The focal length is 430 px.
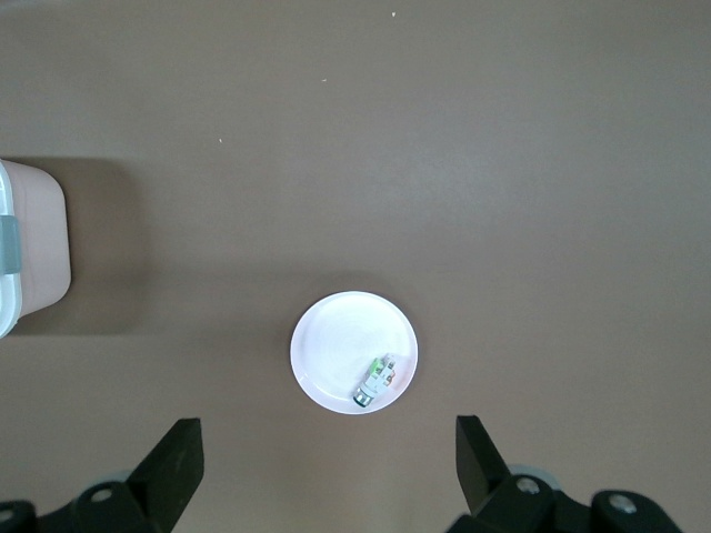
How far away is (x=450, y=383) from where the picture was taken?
25.26 inches

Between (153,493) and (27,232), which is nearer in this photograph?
(153,493)

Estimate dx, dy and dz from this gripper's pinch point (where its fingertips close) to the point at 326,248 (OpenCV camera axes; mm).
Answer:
(-35, -88, 453)

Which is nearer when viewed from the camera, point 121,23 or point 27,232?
point 27,232

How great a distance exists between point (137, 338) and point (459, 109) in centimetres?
57.0

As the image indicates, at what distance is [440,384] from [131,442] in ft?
1.580

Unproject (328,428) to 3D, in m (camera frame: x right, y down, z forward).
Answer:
(-0.045, 0.243, 0.652)

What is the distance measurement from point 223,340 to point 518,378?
44.2 cm

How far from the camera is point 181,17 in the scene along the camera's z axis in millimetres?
577

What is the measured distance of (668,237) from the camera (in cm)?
61.1

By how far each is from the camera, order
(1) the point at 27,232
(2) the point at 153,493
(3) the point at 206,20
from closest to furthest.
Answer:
1. (2) the point at 153,493
2. (1) the point at 27,232
3. (3) the point at 206,20

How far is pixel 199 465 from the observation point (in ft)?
0.490

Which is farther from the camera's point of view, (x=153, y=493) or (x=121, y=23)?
(x=121, y=23)

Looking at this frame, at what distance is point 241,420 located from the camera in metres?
0.651

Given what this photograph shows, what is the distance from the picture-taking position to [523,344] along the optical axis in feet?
2.078

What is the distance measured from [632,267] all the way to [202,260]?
24.49 inches

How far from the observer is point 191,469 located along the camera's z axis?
5.48 inches

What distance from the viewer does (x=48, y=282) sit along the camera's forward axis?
55.6 centimetres

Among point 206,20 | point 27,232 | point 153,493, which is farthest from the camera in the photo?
point 206,20

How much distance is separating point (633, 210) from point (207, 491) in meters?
0.765

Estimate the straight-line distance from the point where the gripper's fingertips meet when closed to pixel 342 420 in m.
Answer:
0.516

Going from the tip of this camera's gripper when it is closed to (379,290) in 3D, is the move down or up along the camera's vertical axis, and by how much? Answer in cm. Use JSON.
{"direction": "up", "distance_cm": 2.8}

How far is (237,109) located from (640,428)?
2.490 feet

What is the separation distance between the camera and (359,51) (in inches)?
22.90

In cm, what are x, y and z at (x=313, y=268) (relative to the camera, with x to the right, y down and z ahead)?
(-6.4, 0.0, 62.1)

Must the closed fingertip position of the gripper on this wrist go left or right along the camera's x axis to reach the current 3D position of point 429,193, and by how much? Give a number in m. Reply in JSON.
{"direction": "right", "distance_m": 0.111}

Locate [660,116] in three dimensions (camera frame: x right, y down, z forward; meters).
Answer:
(0.419, -0.211, 0.590)
